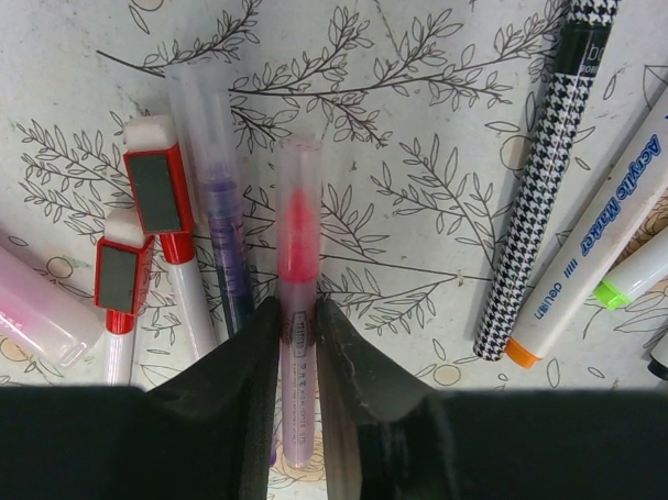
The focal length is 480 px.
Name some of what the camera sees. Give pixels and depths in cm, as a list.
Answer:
- checked black-and-white pen [550, 169]: 12.2 cm
- pink pen [296, 230]: 13.2 cm

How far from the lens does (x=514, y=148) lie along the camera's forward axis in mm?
129

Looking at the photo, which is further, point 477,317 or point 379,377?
point 477,317

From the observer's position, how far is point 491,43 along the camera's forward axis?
0.117 metres

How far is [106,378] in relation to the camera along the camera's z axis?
159 mm

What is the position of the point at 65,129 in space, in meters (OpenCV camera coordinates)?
(-0.074, -0.033, 0.126)

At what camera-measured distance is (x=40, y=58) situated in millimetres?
117

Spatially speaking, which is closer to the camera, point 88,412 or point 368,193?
point 88,412

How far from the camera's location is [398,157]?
0.130m

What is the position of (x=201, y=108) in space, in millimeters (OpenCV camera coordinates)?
(-34, -36, 120)

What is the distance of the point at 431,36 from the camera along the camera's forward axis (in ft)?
0.381

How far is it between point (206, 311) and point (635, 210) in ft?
0.397

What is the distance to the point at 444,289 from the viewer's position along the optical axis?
148mm

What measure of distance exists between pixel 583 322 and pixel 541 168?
0.059 metres

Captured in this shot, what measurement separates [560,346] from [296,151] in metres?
0.106

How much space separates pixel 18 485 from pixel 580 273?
0.446 feet

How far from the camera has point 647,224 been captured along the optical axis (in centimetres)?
13.9
